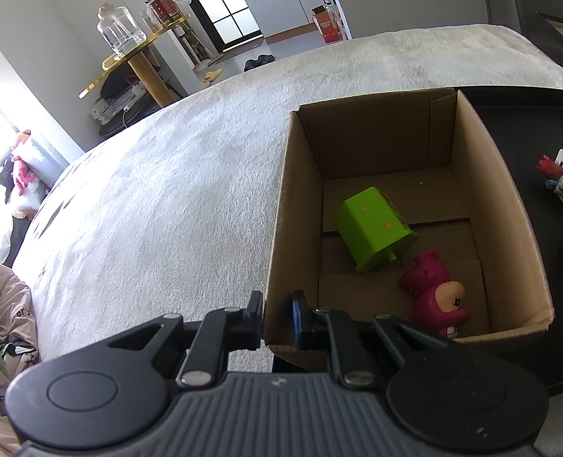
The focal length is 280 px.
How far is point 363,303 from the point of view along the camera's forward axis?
0.189 m

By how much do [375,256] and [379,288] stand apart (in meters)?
0.031

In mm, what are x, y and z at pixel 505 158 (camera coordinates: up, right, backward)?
(72, 230, -209)

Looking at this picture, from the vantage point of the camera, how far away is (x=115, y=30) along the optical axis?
55.9 cm

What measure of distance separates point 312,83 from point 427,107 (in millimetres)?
328

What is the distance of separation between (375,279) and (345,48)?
1.800 feet

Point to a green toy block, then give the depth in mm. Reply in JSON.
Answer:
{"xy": [374, 228], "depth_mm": 175}

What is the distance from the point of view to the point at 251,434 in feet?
0.134

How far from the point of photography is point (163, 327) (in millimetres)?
80

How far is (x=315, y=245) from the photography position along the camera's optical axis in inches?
8.35

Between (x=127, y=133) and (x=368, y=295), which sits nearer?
(x=368, y=295)

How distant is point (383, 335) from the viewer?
78 millimetres

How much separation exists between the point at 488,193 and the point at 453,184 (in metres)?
0.069

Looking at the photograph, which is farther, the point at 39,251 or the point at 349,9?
the point at 349,9

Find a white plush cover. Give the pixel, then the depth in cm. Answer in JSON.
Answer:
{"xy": [151, 191], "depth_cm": 44.3}

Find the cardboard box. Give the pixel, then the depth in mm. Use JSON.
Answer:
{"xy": [292, 221], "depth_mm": 170}

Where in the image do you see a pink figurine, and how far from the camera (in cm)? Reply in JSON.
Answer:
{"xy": [436, 299], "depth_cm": 14.5}

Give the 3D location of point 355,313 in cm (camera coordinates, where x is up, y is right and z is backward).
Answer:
(-6.1, 5.3, -18.7)

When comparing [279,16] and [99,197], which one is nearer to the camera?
[99,197]

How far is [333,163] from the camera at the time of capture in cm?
24.7

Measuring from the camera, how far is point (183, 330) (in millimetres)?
88
